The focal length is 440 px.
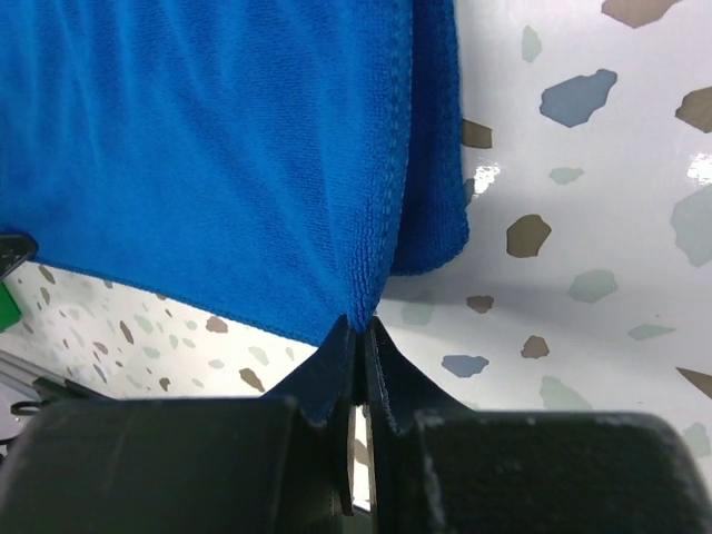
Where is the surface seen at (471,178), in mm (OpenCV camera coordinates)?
(34, -30, 139)

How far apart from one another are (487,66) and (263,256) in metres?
0.116

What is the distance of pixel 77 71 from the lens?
20.7 centimetres

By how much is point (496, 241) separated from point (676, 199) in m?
0.050

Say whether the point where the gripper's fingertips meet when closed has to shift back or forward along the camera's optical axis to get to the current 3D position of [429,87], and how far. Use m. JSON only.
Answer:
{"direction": "back", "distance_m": 0.019}

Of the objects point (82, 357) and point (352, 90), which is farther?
point (82, 357)

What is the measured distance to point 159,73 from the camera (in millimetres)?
181

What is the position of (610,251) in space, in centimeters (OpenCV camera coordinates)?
(7.2, -0.6, 12.7)

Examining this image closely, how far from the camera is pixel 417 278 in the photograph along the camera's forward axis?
167 millimetres

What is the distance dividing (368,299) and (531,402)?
3.09 inches

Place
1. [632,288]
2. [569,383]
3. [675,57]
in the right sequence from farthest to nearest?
[569,383] → [632,288] → [675,57]

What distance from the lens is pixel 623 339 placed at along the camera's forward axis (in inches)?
5.37

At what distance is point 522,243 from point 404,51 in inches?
2.68

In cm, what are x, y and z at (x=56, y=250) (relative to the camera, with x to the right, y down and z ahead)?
(-20.2, -1.5, 28.3)

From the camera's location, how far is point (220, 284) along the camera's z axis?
0.706ft

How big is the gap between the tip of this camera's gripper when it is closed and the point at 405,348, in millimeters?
44

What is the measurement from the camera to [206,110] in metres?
0.176

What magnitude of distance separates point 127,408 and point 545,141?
0.123 meters

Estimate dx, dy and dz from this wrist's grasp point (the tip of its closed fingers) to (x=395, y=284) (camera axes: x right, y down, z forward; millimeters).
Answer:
(13, -14, 24)

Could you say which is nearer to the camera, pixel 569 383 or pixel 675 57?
pixel 675 57

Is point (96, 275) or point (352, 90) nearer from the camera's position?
point (352, 90)

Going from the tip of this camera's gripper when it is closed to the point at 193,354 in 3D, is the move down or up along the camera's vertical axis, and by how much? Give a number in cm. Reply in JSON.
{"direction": "down", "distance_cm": 3.5}

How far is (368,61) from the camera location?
130mm

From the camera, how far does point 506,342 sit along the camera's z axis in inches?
6.26

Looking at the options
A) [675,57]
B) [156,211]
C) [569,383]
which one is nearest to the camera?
[675,57]

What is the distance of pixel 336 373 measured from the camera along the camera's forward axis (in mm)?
93

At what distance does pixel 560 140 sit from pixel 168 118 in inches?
6.26
